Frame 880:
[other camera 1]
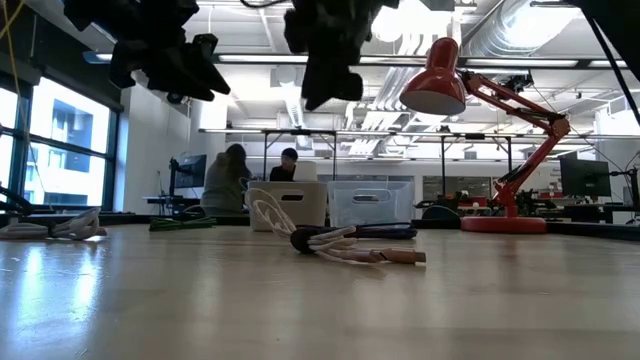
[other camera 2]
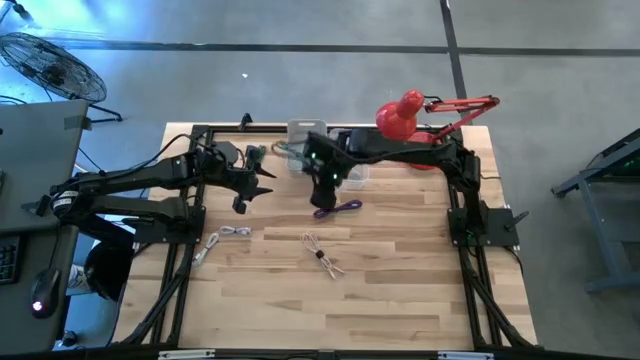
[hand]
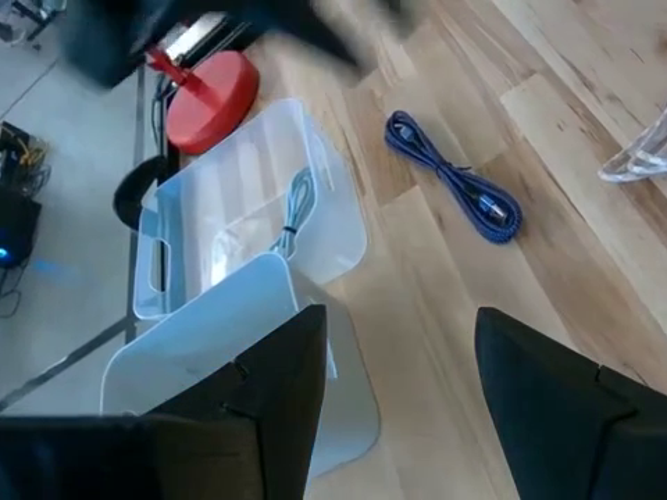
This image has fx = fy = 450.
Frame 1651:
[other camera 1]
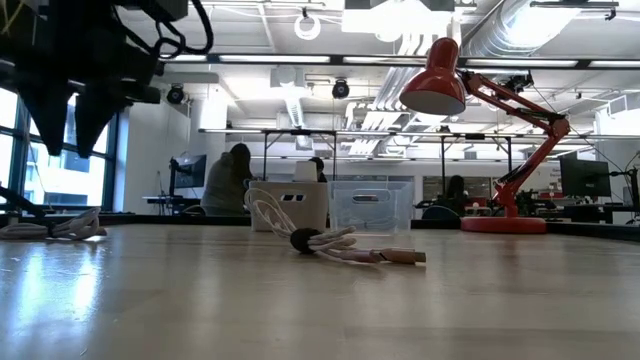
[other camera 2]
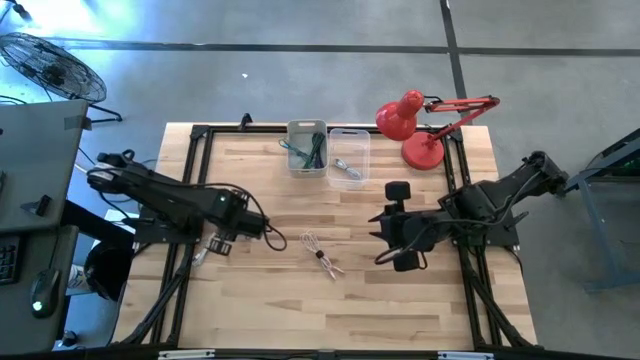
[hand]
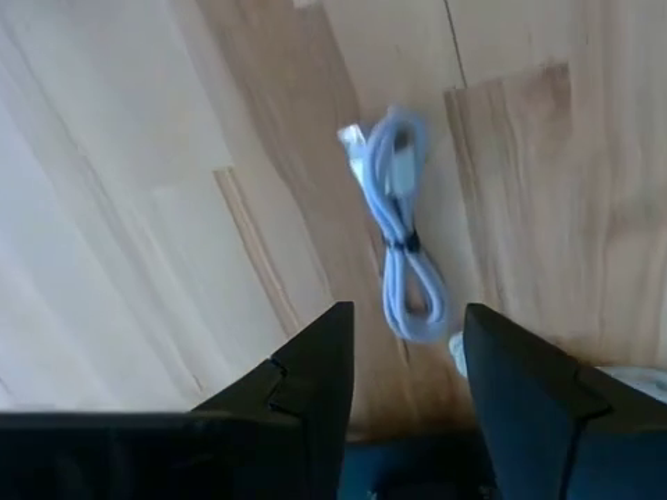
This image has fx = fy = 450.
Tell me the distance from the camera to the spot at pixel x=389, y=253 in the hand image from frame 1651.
18.7cm.
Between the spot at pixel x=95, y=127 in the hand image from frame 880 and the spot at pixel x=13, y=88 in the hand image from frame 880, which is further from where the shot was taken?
The spot at pixel x=13, y=88 in the hand image from frame 880.
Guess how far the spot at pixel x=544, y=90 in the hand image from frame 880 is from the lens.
33.4cm.
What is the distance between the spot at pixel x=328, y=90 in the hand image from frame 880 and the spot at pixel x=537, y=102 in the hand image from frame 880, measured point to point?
23.6cm.
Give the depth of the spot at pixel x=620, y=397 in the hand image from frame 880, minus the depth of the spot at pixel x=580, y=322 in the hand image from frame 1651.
-13.5cm.
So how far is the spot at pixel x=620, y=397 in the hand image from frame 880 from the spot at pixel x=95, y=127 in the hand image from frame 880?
412.4cm.
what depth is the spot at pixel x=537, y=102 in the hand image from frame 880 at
33.4cm.
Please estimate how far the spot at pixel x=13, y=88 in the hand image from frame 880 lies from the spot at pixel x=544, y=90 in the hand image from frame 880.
570.0cm.
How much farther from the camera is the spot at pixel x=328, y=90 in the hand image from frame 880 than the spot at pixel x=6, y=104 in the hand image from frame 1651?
29.9cm.
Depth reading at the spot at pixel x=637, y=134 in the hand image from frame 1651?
15.7cm.
